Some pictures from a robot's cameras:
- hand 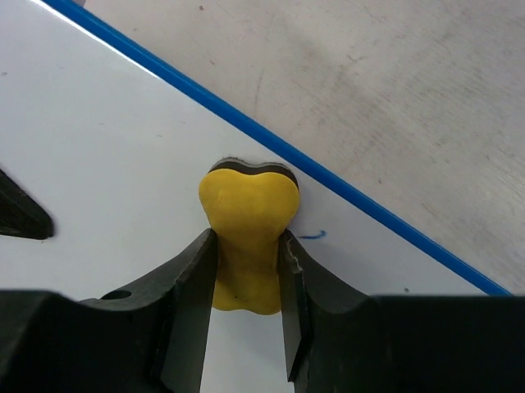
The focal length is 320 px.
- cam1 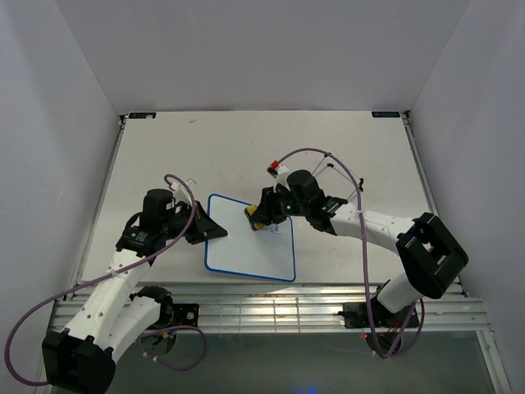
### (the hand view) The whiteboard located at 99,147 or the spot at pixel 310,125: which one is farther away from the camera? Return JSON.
{"result": "spot at pixel 310,125"}

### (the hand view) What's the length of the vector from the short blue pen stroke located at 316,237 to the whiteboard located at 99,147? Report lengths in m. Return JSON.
{"result_m": 0.108}

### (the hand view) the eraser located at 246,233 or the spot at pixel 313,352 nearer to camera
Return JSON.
{"result": "spot at pixel 313,352"}

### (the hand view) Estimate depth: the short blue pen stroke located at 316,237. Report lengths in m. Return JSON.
{"result_m": 0.154}

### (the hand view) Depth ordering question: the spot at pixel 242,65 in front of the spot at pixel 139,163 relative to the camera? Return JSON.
{"result": false}

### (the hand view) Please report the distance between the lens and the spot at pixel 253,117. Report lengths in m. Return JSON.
{"result_m": 0.291}

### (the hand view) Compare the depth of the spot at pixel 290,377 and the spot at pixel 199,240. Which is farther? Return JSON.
{"result": "spot at pixel 199,240"}

